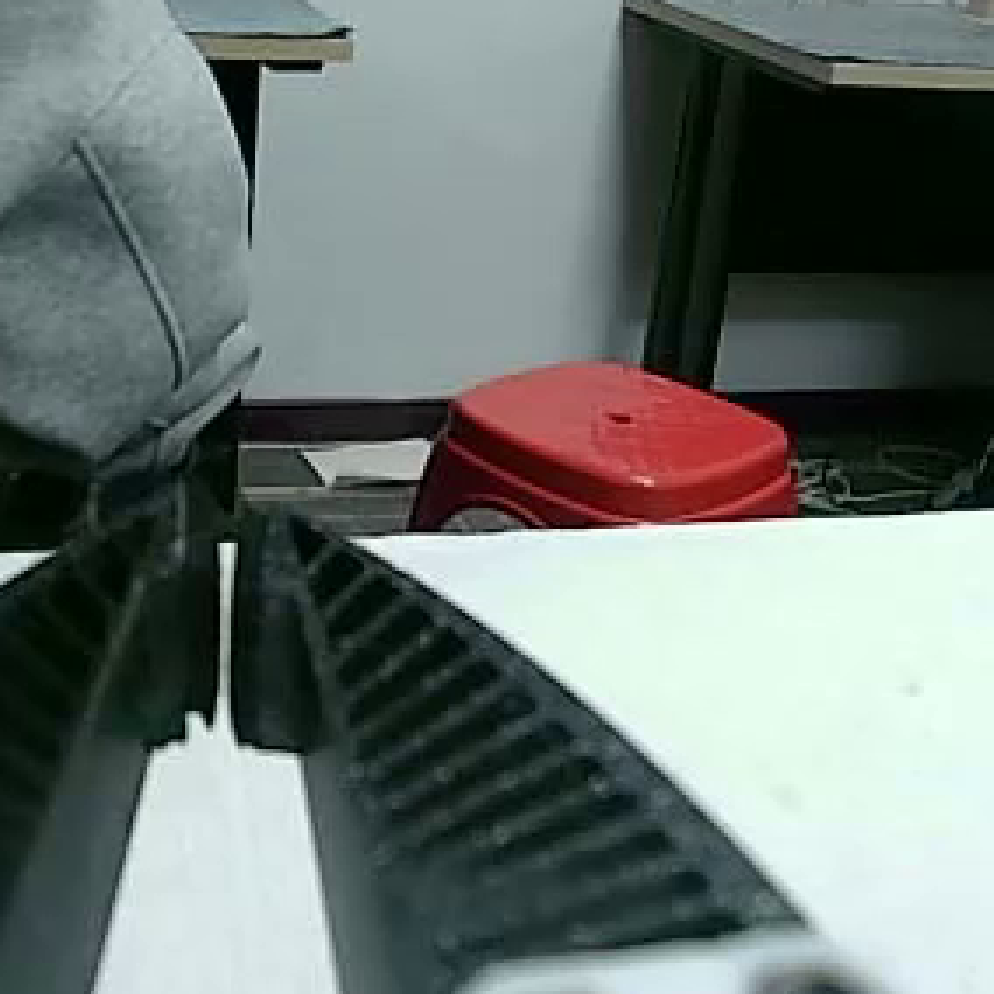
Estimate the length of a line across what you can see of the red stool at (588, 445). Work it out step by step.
Physical size ≈ 23.6 cm
Opposite edges: (437, 449), (790, 441)
Size in pixels = √((790 - 437)² + (449 - 441)²) = 353 px
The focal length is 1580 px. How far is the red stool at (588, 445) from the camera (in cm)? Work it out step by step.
Distance = focal length · physical size / size in pixels = 1580 · 23.6 / 353 = 105.6 cm
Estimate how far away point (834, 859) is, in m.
0.341
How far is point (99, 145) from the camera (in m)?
0.594
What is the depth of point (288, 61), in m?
1.221
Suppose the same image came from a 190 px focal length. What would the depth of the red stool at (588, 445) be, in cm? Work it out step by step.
Distance = focal length · physical size / size in pixels = 190 · 23.6 / 353 = 12.7 cm
